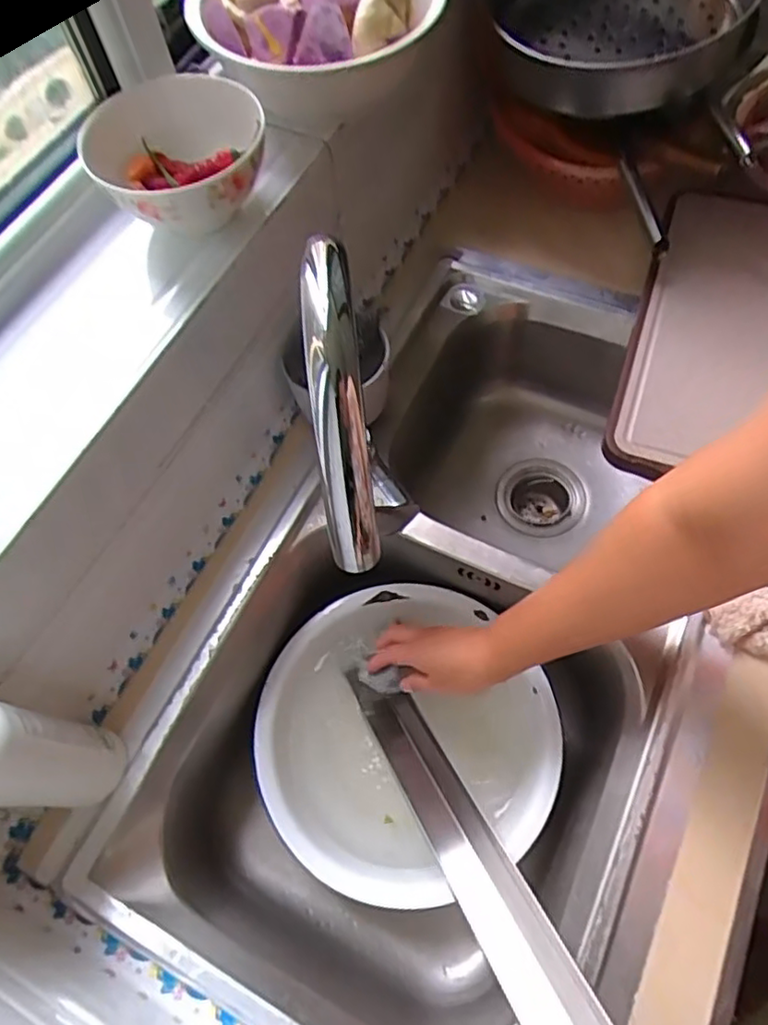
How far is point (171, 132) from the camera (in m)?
0.476
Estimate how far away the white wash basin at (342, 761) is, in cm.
65.0
